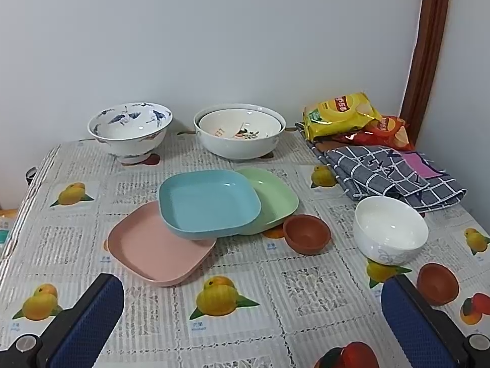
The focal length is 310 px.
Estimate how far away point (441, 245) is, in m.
0.474
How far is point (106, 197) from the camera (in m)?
0.510
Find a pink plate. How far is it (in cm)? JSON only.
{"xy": [142, 243], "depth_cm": 43.1}
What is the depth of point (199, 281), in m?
0.394
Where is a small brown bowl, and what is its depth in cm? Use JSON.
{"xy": [307, 234], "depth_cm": 47.2}
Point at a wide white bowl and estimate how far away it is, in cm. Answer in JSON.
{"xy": [243, 141], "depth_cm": 57.8}
